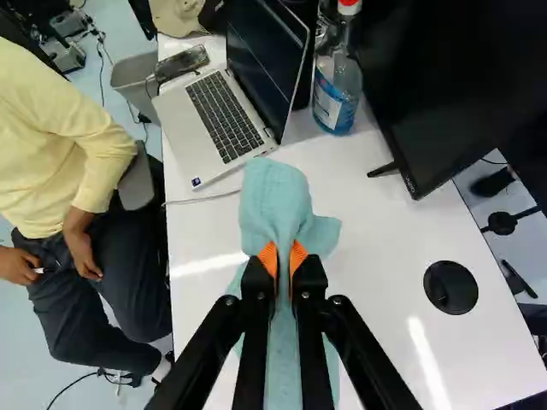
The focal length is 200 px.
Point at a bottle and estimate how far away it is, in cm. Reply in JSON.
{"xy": [338, 77], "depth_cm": 35.4}
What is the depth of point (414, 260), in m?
0.371
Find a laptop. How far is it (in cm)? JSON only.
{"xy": [223, 120], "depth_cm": 49.5}
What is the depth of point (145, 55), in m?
1.278
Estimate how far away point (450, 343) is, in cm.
32.6
